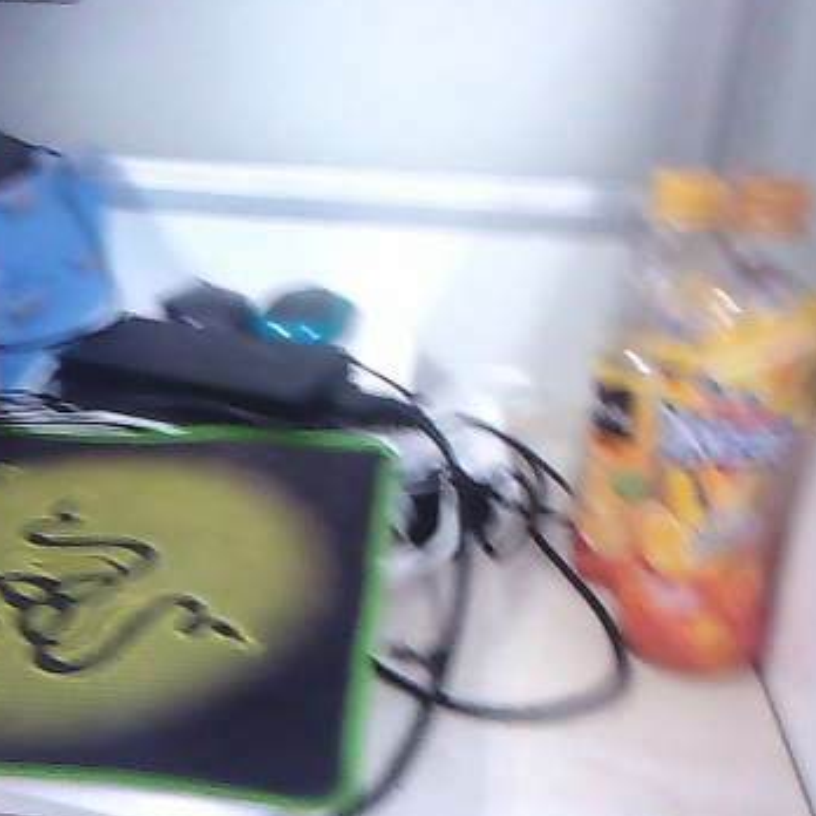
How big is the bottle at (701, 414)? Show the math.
Physical span ≈ 22.1 cm
Opposite edges: (643, 657), (759, 174)
Span in pixels = √((759 - 643)² + (657 - 174)²) = 497 px
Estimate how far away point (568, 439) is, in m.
0.70
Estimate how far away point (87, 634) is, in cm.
40.2
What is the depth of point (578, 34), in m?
0.68
